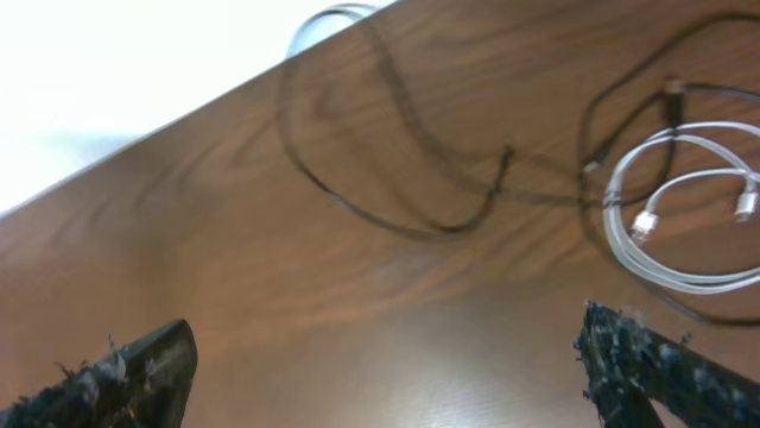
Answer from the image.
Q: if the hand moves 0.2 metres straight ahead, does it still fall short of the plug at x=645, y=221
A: yep
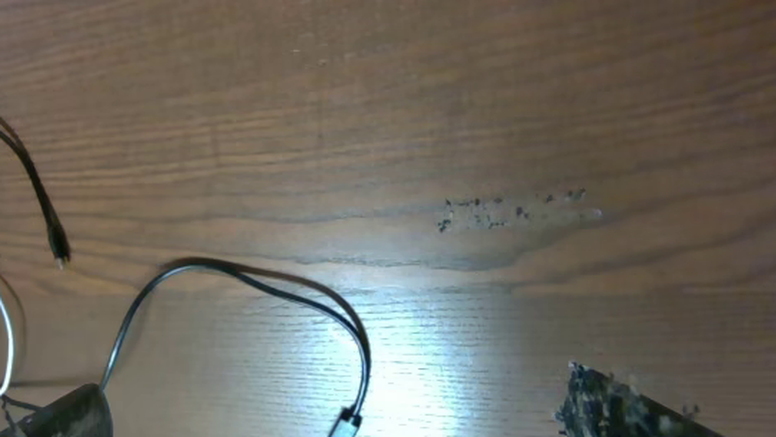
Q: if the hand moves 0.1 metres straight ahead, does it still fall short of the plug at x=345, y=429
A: yep
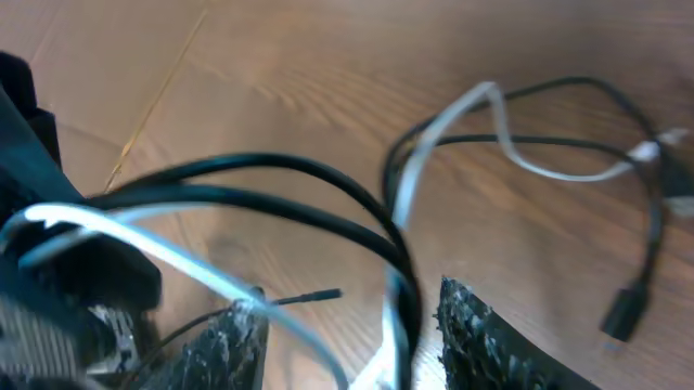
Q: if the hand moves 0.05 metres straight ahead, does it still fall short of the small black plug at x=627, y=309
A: yep
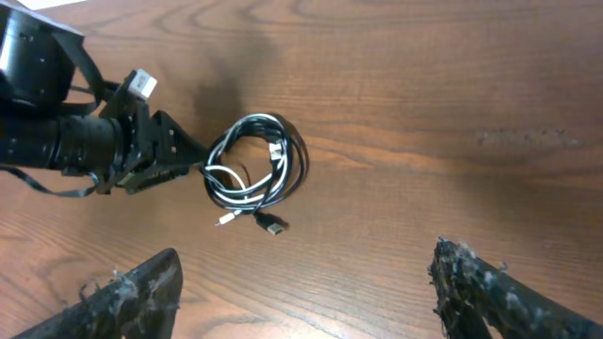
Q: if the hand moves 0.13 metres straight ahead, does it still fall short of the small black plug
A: yep
